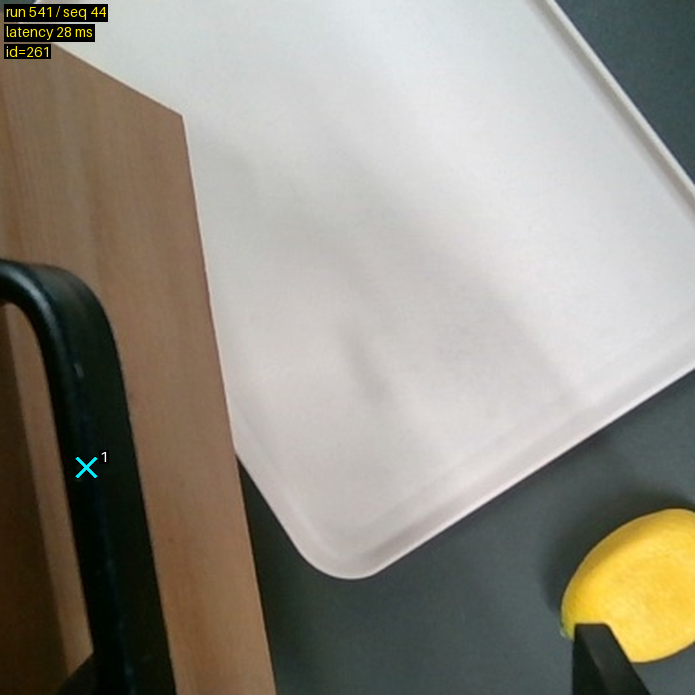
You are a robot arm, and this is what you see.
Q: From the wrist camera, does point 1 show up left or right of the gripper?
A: left
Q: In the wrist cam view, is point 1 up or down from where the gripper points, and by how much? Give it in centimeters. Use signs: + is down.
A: -4.6
